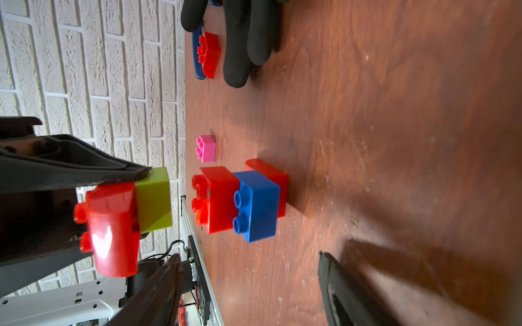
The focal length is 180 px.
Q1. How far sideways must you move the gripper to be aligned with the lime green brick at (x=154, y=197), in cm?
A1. 6.4 centimetres to the left

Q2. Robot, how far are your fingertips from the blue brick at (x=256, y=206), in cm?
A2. about 2.8 centimetres

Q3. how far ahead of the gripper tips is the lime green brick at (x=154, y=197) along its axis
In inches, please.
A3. about 1.3 inches

